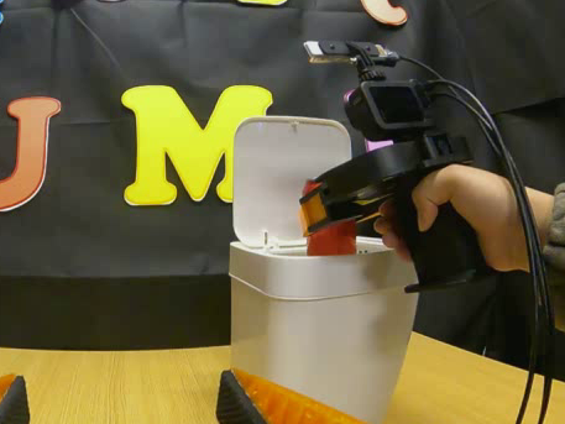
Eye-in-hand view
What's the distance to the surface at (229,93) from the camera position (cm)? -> 86.2 cm
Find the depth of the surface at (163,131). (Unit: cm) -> 78.5 cm
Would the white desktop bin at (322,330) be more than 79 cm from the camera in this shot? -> No
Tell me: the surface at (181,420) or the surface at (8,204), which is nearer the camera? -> The surface at (181,420)
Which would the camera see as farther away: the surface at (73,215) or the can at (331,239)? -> The surface at (73,215)
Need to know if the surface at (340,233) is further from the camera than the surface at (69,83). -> No
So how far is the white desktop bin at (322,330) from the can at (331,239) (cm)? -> 9.9 cm
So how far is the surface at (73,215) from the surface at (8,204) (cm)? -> 13.8 cm
